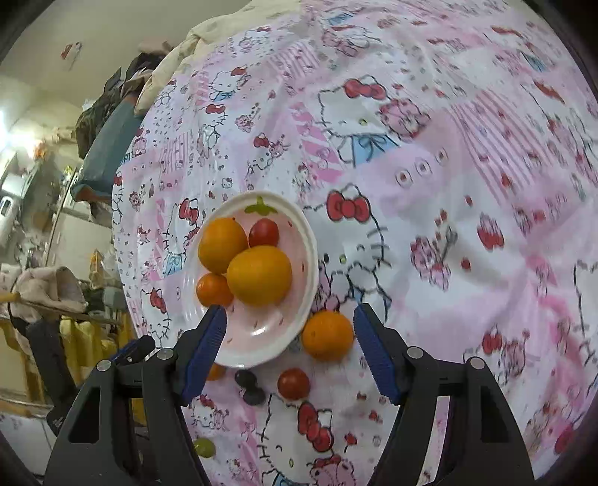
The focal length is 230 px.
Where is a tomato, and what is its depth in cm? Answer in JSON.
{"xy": [264, 231], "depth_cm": 23.8}
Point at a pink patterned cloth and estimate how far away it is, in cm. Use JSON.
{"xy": [430, 135], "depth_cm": 16.4}
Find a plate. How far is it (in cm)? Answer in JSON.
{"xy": [258, 333], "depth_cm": 23.4}
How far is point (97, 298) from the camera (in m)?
1.58
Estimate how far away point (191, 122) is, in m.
0.41
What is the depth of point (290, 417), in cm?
18.6
